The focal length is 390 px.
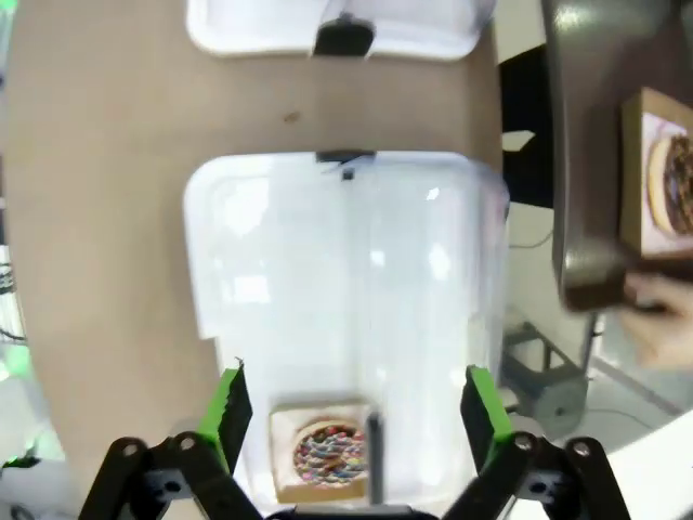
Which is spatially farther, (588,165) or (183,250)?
(183,250)

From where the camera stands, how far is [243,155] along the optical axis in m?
0.35

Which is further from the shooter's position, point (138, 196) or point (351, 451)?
point (351, 451)

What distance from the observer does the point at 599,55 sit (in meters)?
0.23

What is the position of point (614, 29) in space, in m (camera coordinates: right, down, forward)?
(0.224, -0.202, 0.228)

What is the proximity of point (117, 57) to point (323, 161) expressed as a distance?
26.0 cm

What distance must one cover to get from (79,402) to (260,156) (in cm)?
37.9

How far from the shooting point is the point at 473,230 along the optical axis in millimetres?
431

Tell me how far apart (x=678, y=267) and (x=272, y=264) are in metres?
0.39

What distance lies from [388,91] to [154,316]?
13.83 inches

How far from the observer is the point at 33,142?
325 millimetres

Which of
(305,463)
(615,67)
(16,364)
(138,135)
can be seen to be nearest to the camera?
(615,67)

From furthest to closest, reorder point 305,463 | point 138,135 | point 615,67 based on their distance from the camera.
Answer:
point 305,463, point 138,135, point 615,67

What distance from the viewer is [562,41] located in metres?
0.23

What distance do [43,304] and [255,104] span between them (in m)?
0.34

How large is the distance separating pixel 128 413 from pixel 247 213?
0.29m

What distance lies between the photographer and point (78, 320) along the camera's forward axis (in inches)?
14.88

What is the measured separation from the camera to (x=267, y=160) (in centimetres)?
35.5

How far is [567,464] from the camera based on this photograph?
3.15 inches

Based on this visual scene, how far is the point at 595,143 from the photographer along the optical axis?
0.814 feet

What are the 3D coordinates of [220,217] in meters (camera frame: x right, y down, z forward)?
(-0.126, -0.052, 0.373)

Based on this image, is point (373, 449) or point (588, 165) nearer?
point (588, 165)

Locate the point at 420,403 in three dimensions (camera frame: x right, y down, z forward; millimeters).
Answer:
(92, 167, 466)
